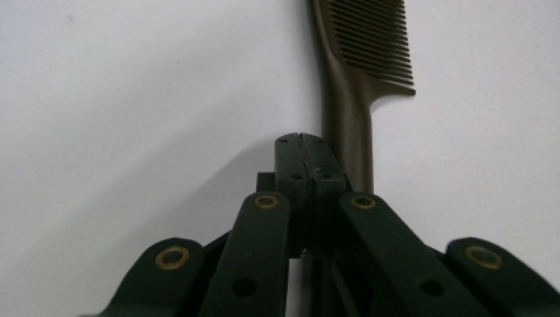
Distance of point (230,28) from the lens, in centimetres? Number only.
12

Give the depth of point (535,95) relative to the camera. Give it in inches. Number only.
5

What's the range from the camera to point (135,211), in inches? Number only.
4

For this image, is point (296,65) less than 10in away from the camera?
yes

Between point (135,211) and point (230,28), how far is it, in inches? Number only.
3

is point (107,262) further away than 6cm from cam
yes

